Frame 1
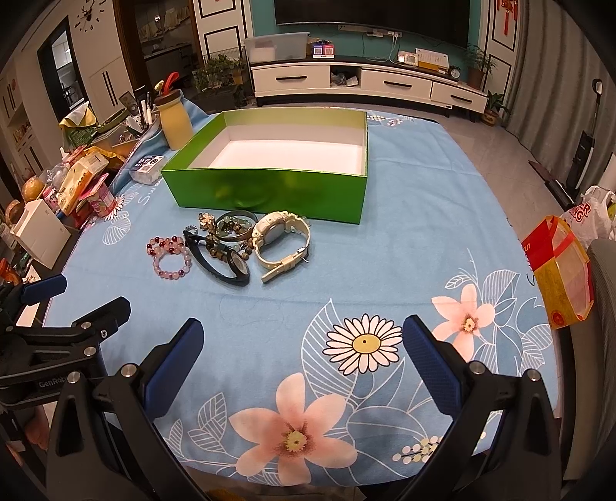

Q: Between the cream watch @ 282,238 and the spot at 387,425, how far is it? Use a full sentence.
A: The segment joining the spot at 387,425 and the cream watch @ 282,238 has a length of 23.3 centimeters.
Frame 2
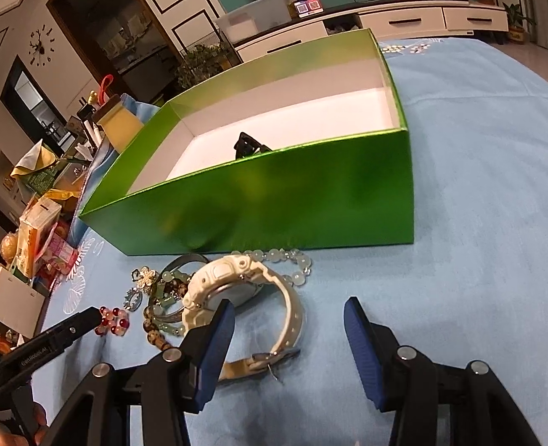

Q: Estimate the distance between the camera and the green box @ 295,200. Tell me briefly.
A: The green box @ 295,200 sits 12.3 centimeters from the camera.
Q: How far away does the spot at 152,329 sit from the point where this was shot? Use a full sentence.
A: The z-distance from the camera to the spot at 152,329 is 16.4 centimeters.
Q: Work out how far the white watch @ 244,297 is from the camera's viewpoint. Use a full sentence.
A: From the lens, the white watch @ 244,297 is about 14.1 centimeters away.
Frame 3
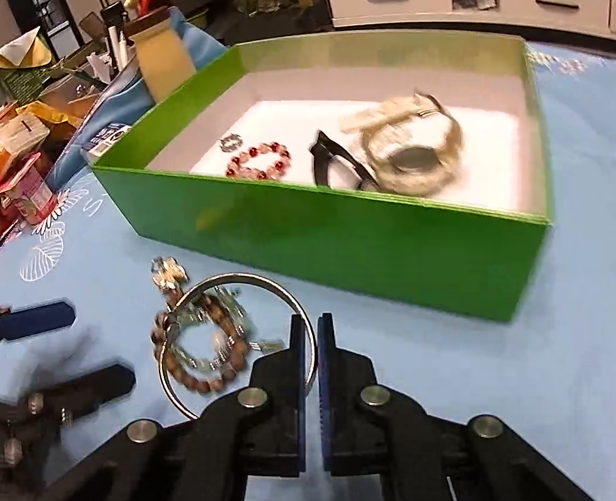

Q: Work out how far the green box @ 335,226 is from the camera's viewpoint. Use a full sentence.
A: Looking through the camera, the green box @ 335,226 is about 15.5 centimeters away.
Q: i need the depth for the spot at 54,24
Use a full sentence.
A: The z-distance from the camera to the spot at 54,24 is 295.6 centimeters.
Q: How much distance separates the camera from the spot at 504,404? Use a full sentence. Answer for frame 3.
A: From where the picture was taken, the spot at 504,404 is about 13.6 centimeters away.
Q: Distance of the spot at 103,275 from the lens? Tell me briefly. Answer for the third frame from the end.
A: The depth of the spot at 103,275 is 26.4 centimeters.
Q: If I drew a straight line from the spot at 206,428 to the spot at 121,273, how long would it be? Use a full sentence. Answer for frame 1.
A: The 3D distance between the spot at 206,428 and the spot at 121,273 comes to 24.3 centimeters.
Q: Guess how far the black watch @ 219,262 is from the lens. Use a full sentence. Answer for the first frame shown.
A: Looking through the camera, the black watch @ 219,262 is about 27.1 centimeters away.
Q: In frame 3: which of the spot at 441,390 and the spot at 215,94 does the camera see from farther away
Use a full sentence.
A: Between the spot at 441,390 and the spot at 215,94, the one lying at greater depth is the spot at 215,94.
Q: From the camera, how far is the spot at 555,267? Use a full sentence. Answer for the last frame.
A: Looking through the camera, the spot at 555,267 is about 17.0 centimeters away.
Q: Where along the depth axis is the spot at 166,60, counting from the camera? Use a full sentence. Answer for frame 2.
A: The camera is separated from the spot at 166,60 by 298.8 centimeters.
